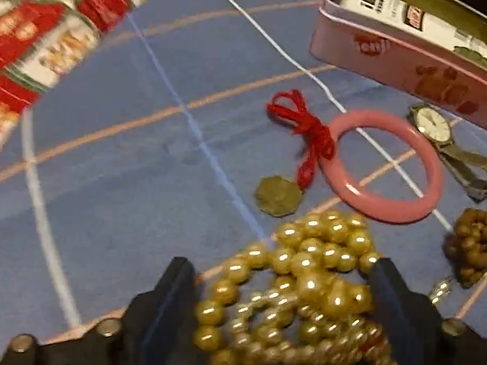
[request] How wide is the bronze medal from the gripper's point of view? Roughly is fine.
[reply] 2 cm.
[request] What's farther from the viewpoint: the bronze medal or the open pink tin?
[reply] The open pink tin.
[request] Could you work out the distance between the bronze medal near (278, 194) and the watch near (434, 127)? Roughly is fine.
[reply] 12 cm.
